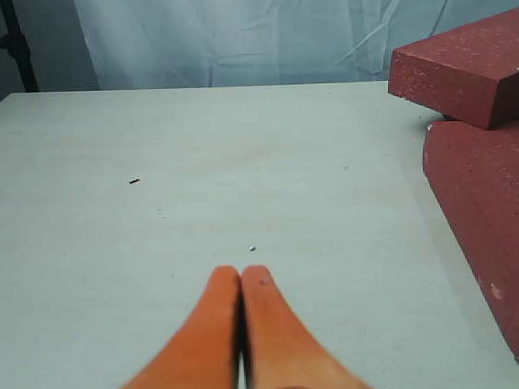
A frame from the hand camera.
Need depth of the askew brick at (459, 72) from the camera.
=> About 43.0 centimeters
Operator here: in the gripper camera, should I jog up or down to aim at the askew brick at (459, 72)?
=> Up
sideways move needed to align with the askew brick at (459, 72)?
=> 21.0 centimeters right
